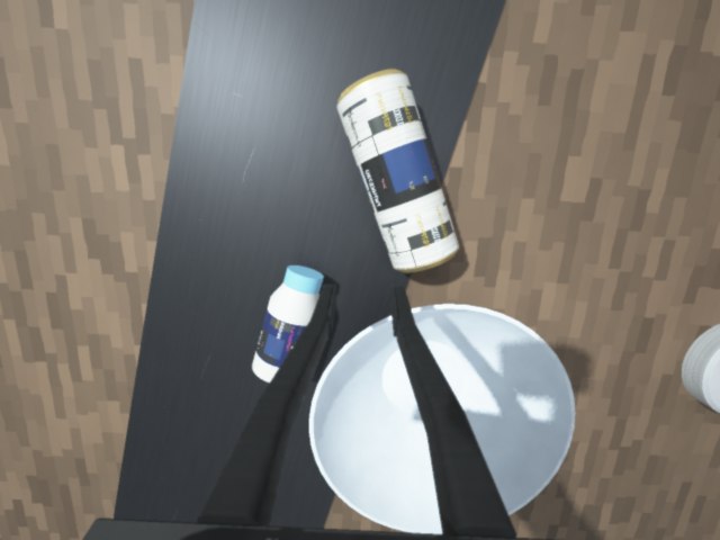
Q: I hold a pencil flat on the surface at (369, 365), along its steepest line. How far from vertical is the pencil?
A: 45 deg
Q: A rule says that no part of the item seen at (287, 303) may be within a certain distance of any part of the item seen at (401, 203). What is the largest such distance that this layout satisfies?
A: 5.7cm
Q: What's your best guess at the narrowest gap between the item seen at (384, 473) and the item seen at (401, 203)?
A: 2.7cm
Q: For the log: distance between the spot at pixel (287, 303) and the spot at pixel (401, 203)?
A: 11.4cm
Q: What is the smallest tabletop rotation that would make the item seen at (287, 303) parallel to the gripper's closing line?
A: 74 deg
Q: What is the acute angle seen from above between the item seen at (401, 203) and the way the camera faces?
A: 21 deg
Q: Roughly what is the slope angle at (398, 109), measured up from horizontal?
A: 23 deg
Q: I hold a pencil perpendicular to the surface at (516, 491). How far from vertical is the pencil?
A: 65 deg
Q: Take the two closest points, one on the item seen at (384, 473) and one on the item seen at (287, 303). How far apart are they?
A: 3.3cm
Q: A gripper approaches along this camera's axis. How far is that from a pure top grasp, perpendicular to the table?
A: 13 deg
